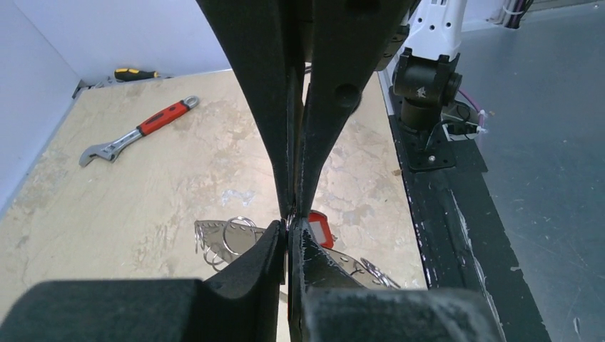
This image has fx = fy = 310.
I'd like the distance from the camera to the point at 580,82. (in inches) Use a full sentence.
The camera sees the point at 580,82 at a depth of 21.0 in.
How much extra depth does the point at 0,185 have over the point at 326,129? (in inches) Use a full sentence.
Compared with the point at 326,129, the point at 0,185 is farther from the lens by 18.6 in.
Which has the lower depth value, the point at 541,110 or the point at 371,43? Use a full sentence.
In the depth comparison of the point at 541,110 and the point at 371,43, the closer one is the point at 371,43.
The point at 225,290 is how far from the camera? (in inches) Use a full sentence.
The depth at the point at 225,290 is 2.7 in.
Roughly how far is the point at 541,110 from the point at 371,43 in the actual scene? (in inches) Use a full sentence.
From the point at 541,110 to the point at 371,43 it is 22.8 in.
